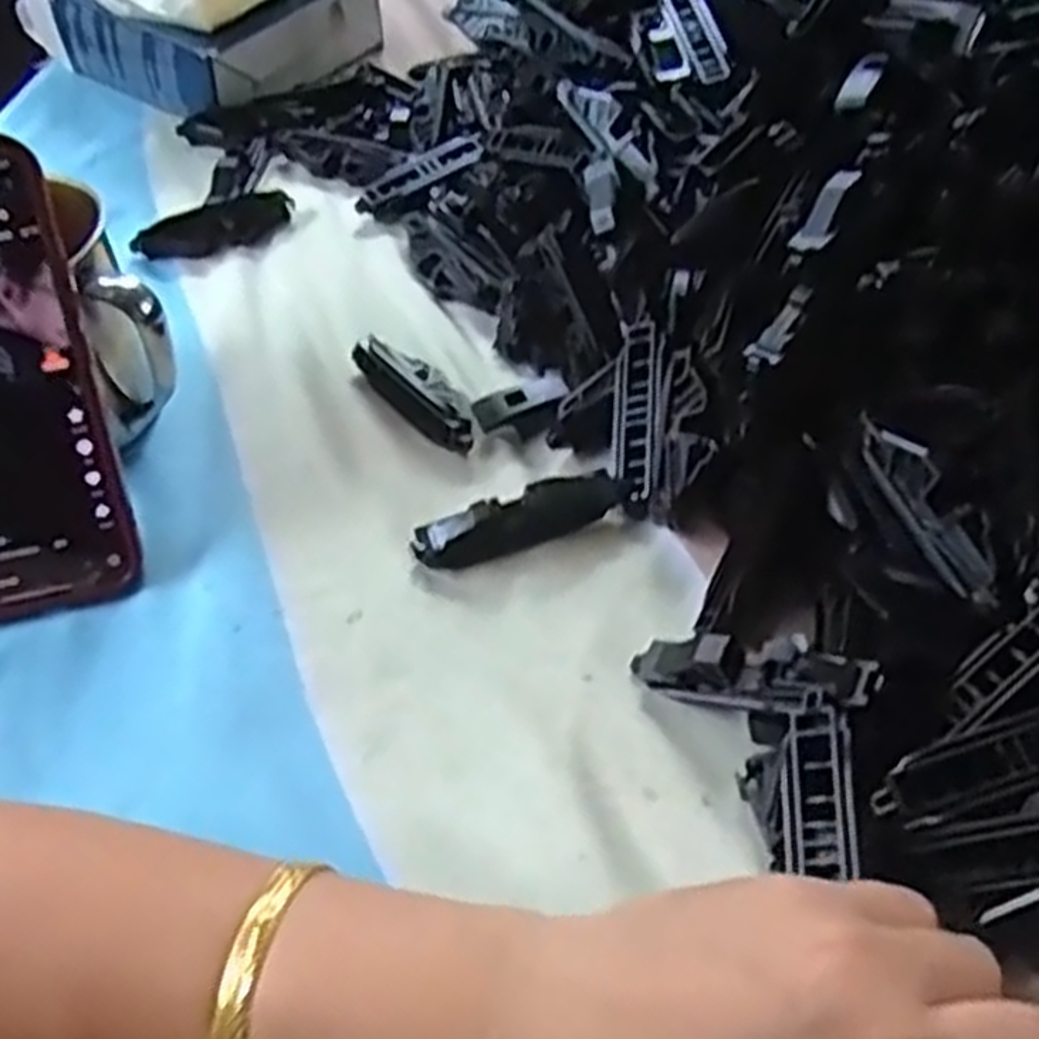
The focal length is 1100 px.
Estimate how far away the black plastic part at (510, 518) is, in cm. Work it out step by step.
Edges: (413, 553), (627, 485)
Actual size ≈ 8.2 cm
Size in pixels = √((627 - 413)² + (553 - 485)²) = 225 px
Distance from the camera = focal length × actual size / size in pixels = 1100 × 8.2 / 225 = 40.1 cm
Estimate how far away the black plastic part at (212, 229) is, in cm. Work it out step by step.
Edges: (130, 249), (294, 207)
Actual size ≈ 8.5 cm
Size in pixels = √((294 - 130)² + (249 - 207)²) = 169 px
Distance from the camera = focal length × actual size / size in pixels = 1100 × 8.5 / 169 = 55.3 cm
